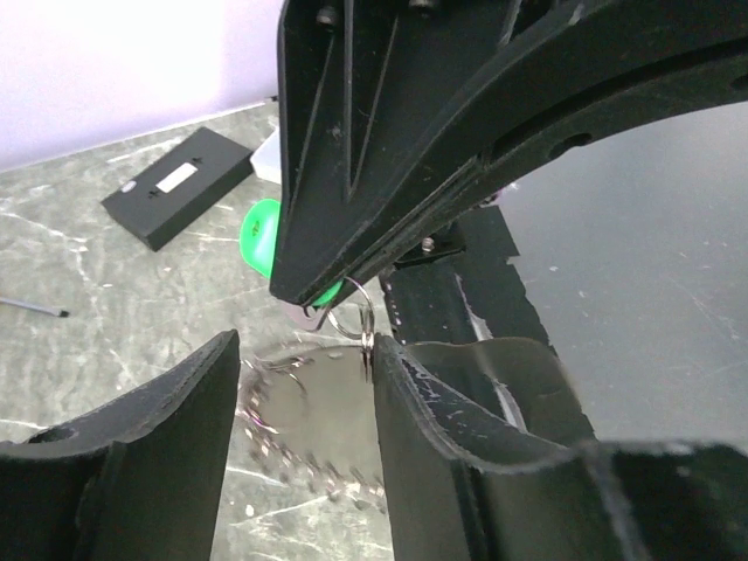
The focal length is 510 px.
What's the remaining forward stroke to the green key located at x=260, y=228?
=> 3.2 cm
Do we move right or left to line up with the green key located at x=260, y=228?
=> left
